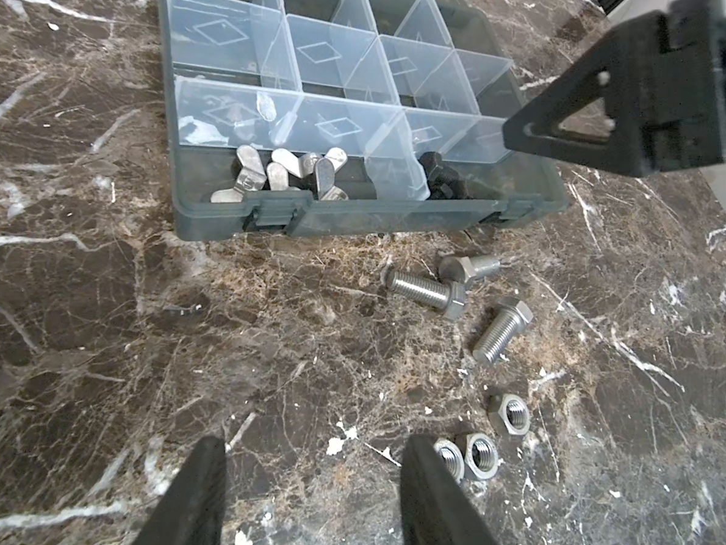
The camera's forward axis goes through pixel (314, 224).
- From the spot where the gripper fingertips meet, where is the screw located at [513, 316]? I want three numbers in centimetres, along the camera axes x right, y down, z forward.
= [14.4, 0.9, 19.8]
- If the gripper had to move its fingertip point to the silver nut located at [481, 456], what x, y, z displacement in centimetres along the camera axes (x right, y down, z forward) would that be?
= [10.5, 8.3, 16.0]
